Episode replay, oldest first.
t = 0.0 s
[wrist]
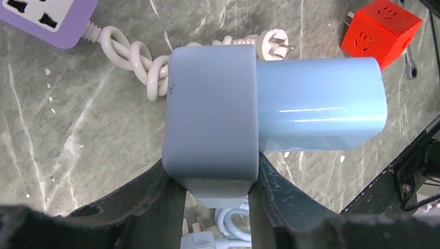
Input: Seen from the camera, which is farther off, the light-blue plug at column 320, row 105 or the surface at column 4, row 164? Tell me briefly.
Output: I think the surface at column 4, row 164.
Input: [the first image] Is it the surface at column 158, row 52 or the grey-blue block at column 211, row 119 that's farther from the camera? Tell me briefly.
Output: Probably the surface at column 158, row 52.
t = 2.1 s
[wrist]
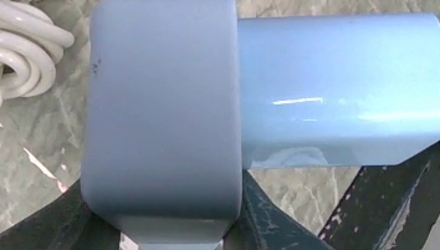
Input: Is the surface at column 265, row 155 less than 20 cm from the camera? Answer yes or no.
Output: Yes.
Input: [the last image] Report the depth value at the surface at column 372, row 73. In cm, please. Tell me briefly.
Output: It's 10.4 cm away.
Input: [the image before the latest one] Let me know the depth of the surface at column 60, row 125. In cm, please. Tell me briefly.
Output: Roughly 25.7 cm from the viewpoint.
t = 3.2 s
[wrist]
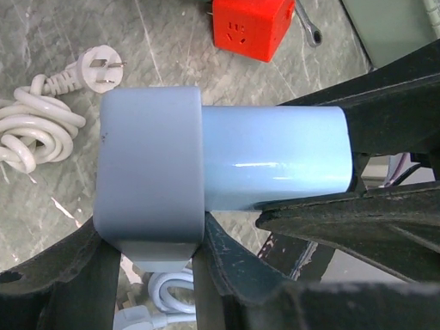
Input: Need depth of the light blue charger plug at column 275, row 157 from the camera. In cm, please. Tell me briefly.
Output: Maybe 10.4 cm.
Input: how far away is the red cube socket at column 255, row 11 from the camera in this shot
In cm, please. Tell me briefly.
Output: It's about 32.8 cm away.
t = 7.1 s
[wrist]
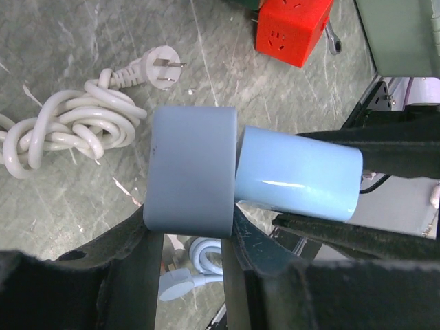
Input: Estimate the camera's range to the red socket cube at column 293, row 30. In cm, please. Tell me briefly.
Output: Estimated at 30.4 cm.
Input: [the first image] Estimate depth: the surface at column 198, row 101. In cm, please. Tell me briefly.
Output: It's 9.3 cm away.
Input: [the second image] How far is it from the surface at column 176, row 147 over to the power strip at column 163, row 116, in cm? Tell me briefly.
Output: I get 0.6 cm.
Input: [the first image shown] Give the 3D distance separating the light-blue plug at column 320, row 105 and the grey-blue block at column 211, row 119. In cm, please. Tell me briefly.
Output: Roughly 3.5 cm in a straight line.
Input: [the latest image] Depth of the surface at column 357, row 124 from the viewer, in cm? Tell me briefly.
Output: That's 51.2 cm.
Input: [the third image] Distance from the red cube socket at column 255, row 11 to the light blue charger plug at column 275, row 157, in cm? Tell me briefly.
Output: The distance is about 26.0 cm.
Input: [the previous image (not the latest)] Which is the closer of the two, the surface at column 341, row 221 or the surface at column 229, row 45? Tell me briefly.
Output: Looks like the surface at column 341, row 221.
